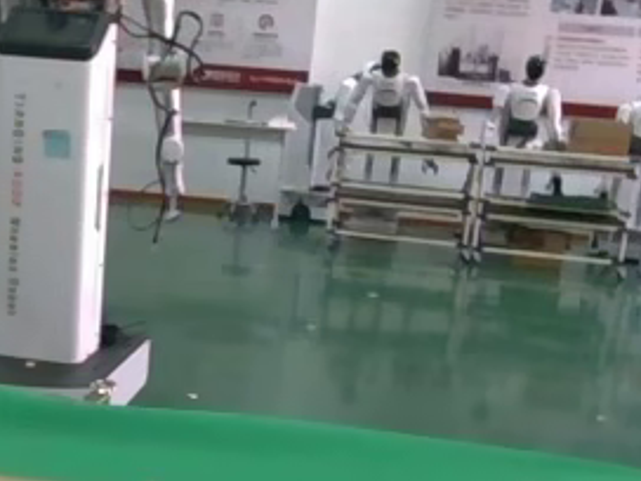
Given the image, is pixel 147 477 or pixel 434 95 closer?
pixel 147 477

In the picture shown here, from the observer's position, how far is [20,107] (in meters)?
2.485

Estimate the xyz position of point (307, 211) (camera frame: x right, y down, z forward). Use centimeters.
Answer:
(-10.3, -19.4, 654.2)

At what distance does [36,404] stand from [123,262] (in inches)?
177.38

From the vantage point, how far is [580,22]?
662.8cm

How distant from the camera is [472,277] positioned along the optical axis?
18.641ft

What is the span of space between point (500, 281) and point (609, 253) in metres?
1.043

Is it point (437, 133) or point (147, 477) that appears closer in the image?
point (147, 477)

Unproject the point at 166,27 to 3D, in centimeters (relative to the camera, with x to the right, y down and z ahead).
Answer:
(-44.6, -60.5, 270.0)

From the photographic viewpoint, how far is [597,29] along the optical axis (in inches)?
260.83

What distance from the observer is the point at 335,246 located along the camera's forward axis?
6109 millimetres

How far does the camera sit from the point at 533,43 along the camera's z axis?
21.850 ft

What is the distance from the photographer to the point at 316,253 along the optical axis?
19.151 feet

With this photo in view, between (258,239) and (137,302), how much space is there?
5.854ft

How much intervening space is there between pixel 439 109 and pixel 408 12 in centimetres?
69.0

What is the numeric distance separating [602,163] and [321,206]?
178.7cm

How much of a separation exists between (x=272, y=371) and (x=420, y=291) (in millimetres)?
1733

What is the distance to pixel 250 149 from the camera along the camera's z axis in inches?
259.74

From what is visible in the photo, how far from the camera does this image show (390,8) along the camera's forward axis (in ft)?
21.876

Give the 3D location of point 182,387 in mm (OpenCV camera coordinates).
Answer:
(-500, 533, 3291)
